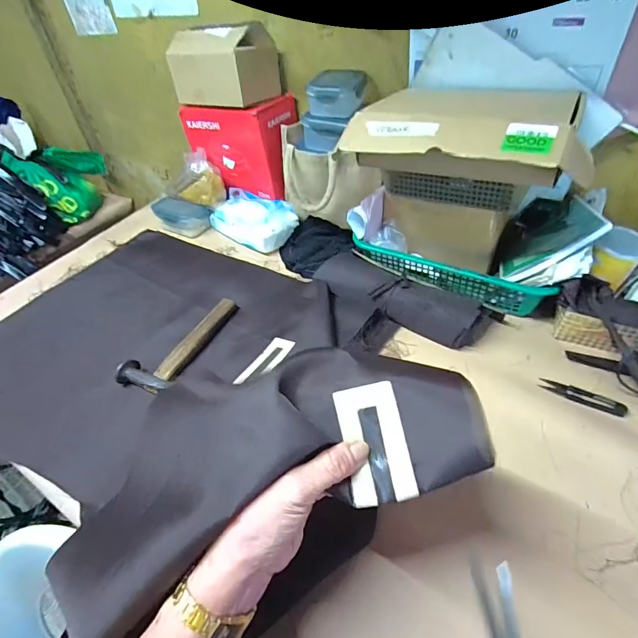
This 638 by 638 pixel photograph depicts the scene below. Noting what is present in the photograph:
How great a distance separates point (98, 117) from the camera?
1283mm

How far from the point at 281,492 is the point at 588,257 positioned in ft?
1.686

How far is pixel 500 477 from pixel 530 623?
13.0cm

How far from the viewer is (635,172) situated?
24.77 inches

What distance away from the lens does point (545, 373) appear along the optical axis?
53.9cm

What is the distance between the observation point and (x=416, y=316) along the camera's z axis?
59.2 cm

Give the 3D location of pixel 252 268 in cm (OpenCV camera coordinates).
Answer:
(-13.5, -10.3, 77.1)

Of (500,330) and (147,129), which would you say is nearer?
(500,330)

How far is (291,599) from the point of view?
363 millimetres

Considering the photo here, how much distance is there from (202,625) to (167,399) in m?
0.182

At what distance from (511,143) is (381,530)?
453 mm

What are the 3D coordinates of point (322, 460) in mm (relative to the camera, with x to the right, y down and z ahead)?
(2, 92, 248)

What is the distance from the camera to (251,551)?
0.227 m

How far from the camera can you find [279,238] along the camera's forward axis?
800mm

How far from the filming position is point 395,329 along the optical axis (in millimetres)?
624

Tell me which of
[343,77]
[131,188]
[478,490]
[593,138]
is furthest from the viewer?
[131,188]

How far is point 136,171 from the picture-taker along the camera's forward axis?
137.0 cm

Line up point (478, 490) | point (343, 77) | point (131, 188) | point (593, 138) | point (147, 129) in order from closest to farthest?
point (478, 490), point (593, 138), point (343, 77), point (147, 129), point (131, 188)

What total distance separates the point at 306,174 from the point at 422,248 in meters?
0.258

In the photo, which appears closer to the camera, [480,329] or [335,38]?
[480,329]

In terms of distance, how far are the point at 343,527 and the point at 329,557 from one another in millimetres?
31

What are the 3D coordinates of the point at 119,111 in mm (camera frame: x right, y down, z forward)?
(-638, -665, 1220)
